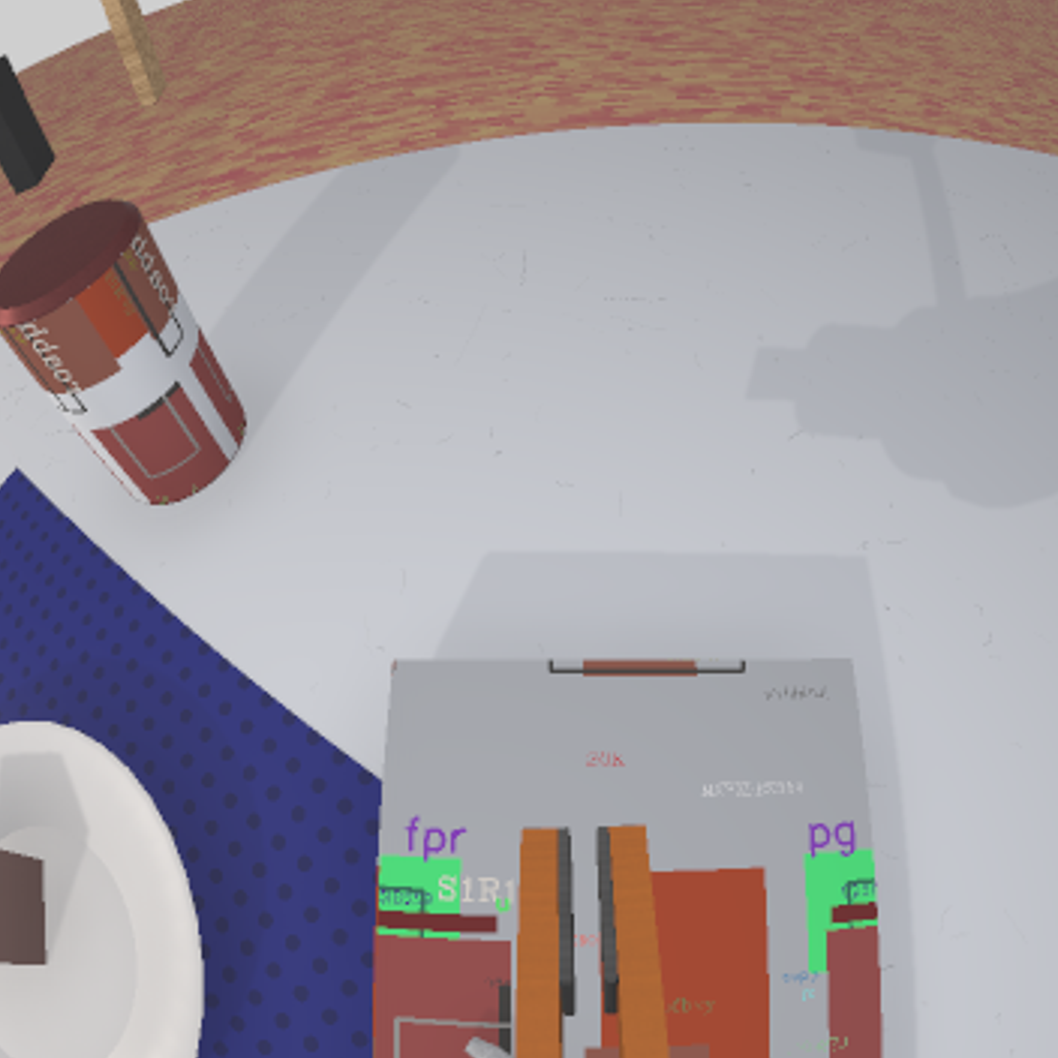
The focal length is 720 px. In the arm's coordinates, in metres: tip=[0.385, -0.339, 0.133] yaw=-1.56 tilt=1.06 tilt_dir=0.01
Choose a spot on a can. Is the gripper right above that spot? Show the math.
Can: at (118, 350)
Spot straight below the gripper: (585, 881)
Error right in the image: about -0.155 m
Error up in the image: about 0.162 m
Image right, in the arm's axes = (cos(yaw), sin(yaw)) = (cos(-1.56), sin(-1.56)) = (0.011, -1.000)
Image up, in the arm's axes = (-sin(yaw), cos(yaw)) = (1.000, 0.011)
Move = error right * image right + error up * image up = -0.155 * (0.011, -1.000) + 0.162 * (1.000, 0.011) = (0.160, 0.157) m
Target = tip + move = (0.385, -0.339) + (0.160, 0.157) = (0.545, -0.182) m
Length of the move = sqrt(0.160^2 + 0.157^2) = 0.224 m
Lined up (within 0.02 m)? 0.224 >= 0.02, so no
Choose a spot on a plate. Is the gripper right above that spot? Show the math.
Plate: at (103, 981)
Spot straight below the gripper: (585, 881)
Error right in the image: about -0.173 m
Error up in the image: about -0.042 m
Image right, in the arm's axes = (cos(yaw), sin(yaw)) = (cos(-1.56), sin(-1.56)) = (0.011, -1.000)
Image up, in the arm's axes = (-sin(yaw), cos(yaw)) = (1.000, 0.011)
Move = error right * image right + error up * image up = -0.173 * (0.011, -1.000) + (-0.042) * (1.000, 0.011) = (-0.044, 0.173) m
Target = tip + move = (0.385, -0.339) + (-0.044, 0.173) = (0.341, -0.166) m
Length of the move = sqrt((-0.044)^2 + 0.173^2) = 0.179 m
Lined up (within 0.02 m)? 0.179 >= 0.02, so no
